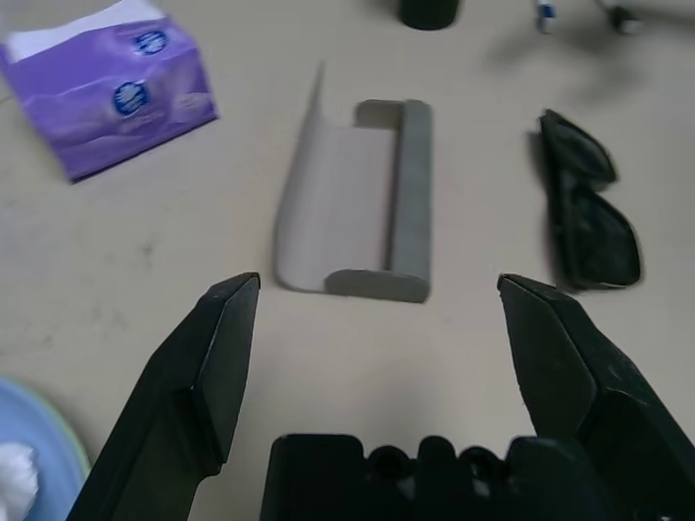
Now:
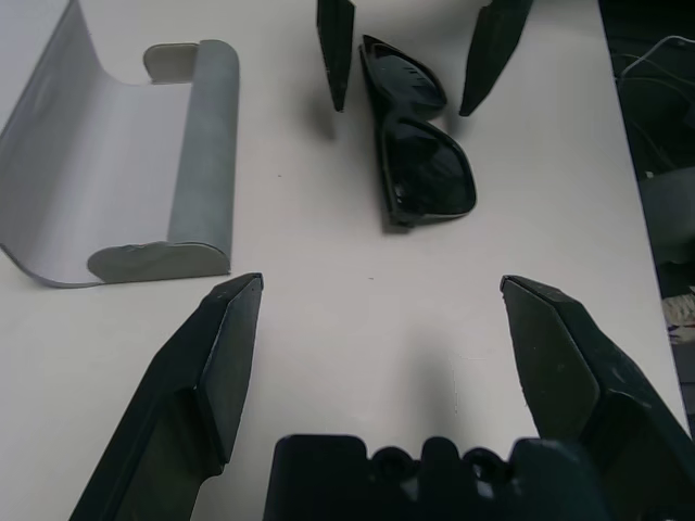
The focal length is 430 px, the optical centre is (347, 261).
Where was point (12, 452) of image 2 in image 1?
[273, 410]
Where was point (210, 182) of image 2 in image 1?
[419, 226]
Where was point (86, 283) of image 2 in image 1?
[312, 290]
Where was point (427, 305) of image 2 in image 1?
hidden
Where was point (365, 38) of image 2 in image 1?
[548, 112]
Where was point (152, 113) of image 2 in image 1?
[359, 155]
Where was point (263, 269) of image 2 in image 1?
[454, 303]
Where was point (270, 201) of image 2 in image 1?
[458, 245]
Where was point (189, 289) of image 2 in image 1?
[395, 310]
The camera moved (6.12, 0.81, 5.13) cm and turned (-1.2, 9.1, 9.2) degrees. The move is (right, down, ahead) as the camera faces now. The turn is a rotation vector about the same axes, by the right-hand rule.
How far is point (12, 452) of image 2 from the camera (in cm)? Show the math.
Match in image 1: (273, 410)
Lens distortion: small
Without the rotation = (273, 410) rotated by (1.2, -9.1, -9.2) degrees = (227, 421)
Shift in x = 227 - 12 = 215 px
Pixels from centre = 227 - 347 = -120 px
Depth = (focal length * move right - pixels from centre * move ahead) / shift = (430 * 6.12 - (-120) * 5.13) / 215 = (2631.6 - (-615.6)) / 215 = 3247.2 / 215 = 15.1 cm
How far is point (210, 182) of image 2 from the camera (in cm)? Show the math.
Match in image 1: (419, 226)
Lens distortion: small
Without the rotation = (419, 226) rotated by (1.2, -9.1, -9.2) degrees = (343, 212)
Shift in x = 343 - 210 = 133 px
Pixels from centre = 343 - 347 = -4 px
Depth = (focal length * move right - pixels from centre * move ahead) / shift = (430 * 6.12 - (-4) * 5.13) / 133 = (2631.6 - (-20.52)) / 133 = 2652.12 / 133 = 19.9 cm
